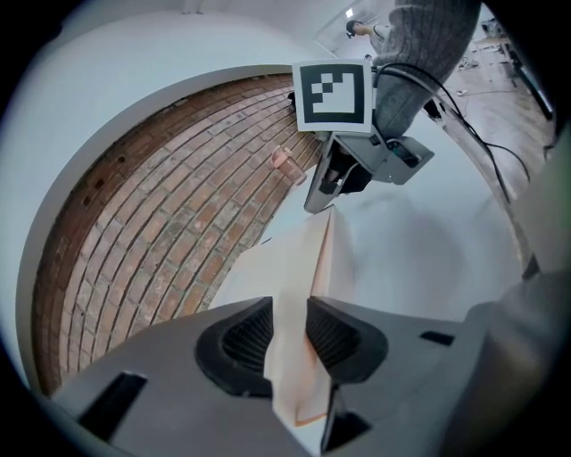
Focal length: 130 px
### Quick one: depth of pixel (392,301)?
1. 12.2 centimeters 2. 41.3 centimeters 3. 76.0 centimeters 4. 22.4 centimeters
1.

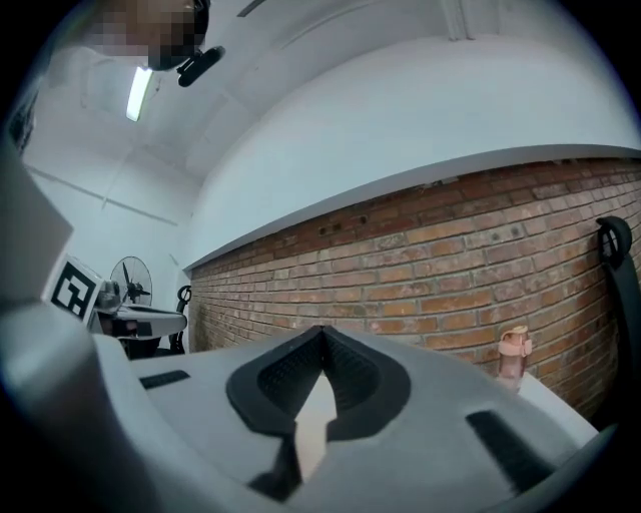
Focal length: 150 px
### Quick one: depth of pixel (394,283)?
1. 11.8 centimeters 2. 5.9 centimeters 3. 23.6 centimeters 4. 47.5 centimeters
4.

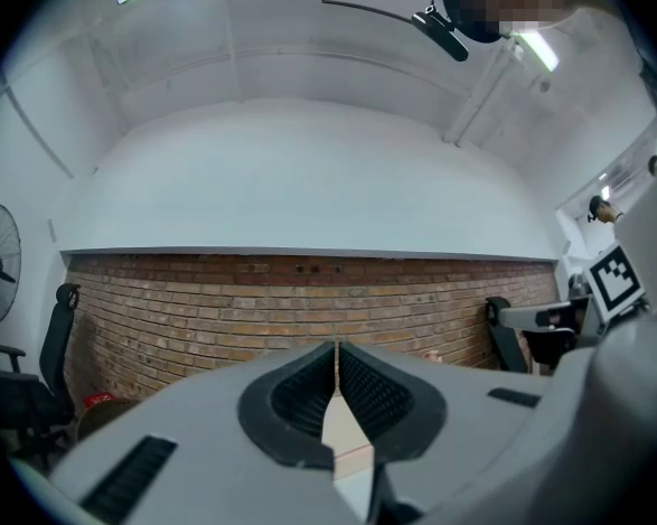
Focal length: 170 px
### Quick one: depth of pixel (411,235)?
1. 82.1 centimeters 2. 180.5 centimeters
1.

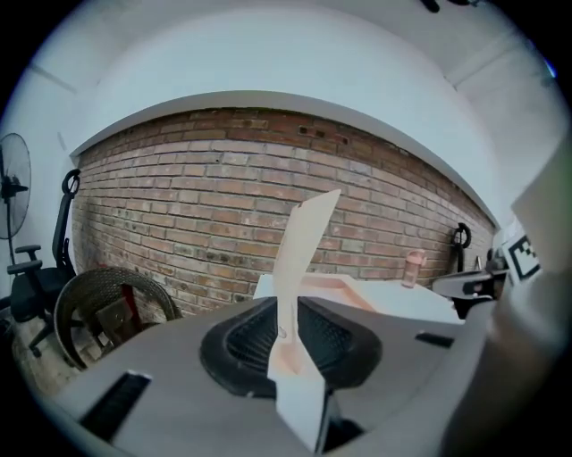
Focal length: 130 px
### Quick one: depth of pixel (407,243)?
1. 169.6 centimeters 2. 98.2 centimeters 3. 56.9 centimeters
3.

